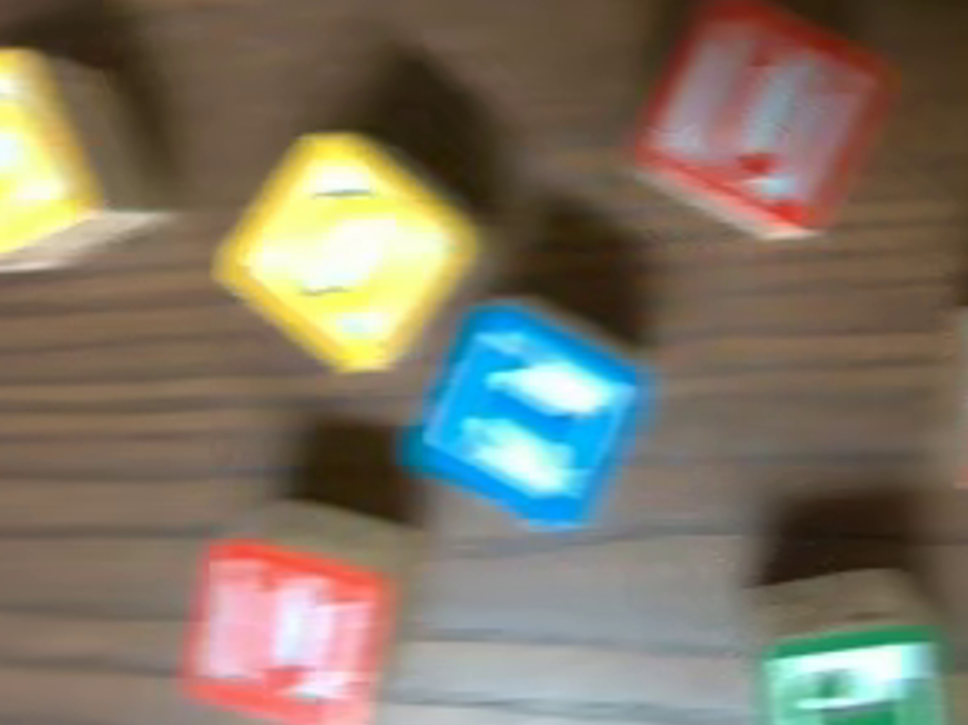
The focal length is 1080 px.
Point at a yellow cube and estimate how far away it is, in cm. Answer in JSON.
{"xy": [350, 254], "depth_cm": 17.7}
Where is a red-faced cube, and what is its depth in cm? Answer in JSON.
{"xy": [763, 114], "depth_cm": 17.1}
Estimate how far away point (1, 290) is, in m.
0.212
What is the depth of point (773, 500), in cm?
21.0
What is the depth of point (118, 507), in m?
0.217
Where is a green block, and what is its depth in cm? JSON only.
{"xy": [853, 693], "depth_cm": 18.3}
